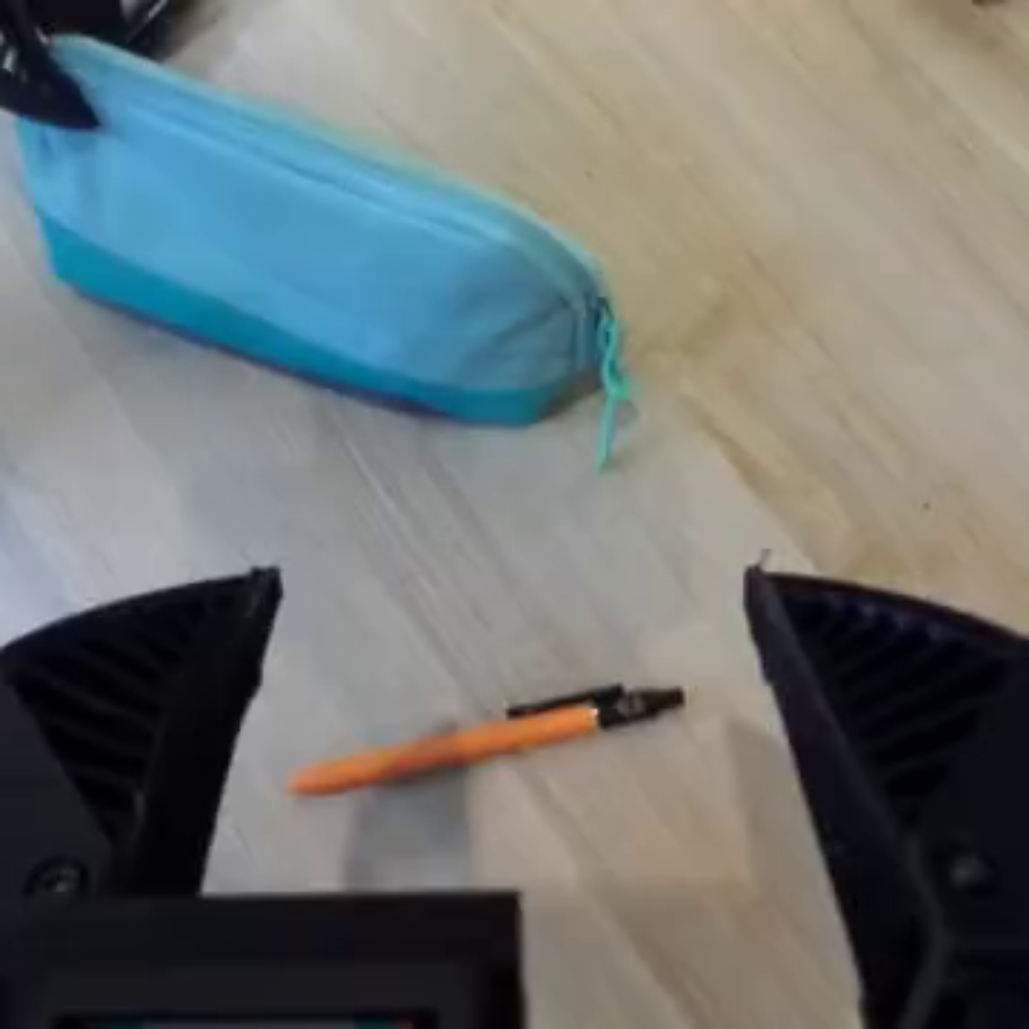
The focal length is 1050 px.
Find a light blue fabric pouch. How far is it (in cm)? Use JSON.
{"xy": [341, 267], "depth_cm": 36.6}
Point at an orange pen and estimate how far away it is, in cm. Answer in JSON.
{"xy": [558, 718], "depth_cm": 37.8}
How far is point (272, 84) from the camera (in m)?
0.466
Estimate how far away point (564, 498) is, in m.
0.410
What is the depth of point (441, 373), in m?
0.388
